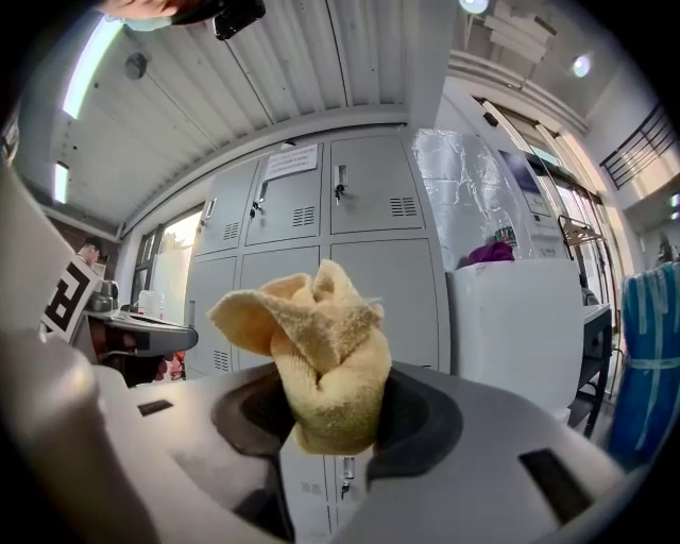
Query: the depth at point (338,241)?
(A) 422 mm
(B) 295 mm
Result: A
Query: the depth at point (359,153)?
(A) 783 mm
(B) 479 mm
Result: B
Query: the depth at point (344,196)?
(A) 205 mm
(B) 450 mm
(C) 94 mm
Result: B
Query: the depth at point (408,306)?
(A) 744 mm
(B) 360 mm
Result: B
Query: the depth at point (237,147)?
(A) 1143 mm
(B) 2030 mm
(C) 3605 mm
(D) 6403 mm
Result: A
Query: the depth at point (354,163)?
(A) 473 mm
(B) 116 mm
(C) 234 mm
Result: A
